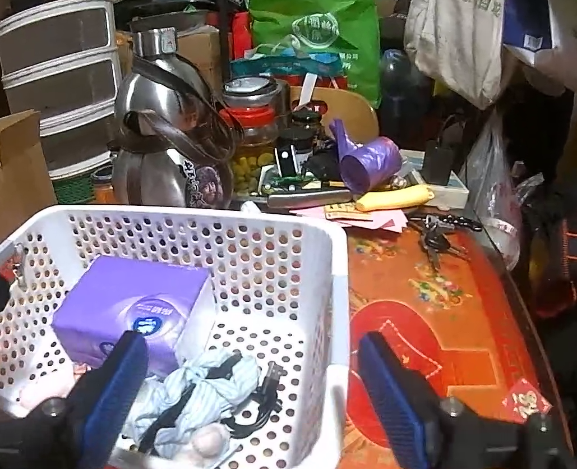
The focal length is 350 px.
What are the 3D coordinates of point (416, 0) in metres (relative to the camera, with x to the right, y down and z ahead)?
(0.271, -0.469, 0.542)

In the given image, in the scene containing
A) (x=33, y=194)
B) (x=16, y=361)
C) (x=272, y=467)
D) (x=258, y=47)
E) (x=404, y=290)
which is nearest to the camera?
(x=272, y=467)

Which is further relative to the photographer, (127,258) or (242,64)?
(242,64)

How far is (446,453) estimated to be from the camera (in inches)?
2.49

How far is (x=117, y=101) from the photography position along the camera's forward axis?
360 mm

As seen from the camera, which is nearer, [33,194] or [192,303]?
[192,303]

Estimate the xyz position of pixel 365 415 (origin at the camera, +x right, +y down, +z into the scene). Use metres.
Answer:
(0.069, 0.152, 0.258)

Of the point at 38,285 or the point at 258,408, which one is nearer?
the point at 258,408

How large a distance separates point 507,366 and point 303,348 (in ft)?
0.729

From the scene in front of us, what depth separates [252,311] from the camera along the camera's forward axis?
330 millimetres

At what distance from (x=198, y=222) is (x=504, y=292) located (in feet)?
1.267

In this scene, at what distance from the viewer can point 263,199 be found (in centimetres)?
50.5

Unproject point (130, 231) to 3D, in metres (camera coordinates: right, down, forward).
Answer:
(-0.152, -0.004, 0.308)

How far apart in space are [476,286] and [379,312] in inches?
5.92

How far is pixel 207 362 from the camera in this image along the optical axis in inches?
9.30

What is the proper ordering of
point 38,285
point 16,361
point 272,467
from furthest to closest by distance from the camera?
point 38,285 > point 16,361 > point 272,467

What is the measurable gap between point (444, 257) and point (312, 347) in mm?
252

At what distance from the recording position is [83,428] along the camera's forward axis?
0.207ft

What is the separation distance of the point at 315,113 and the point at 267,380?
20.60 inches

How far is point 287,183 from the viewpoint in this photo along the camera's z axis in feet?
1.694

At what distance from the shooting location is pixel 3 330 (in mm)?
228

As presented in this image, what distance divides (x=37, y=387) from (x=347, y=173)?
49.7cm

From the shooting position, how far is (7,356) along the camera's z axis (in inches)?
8.97
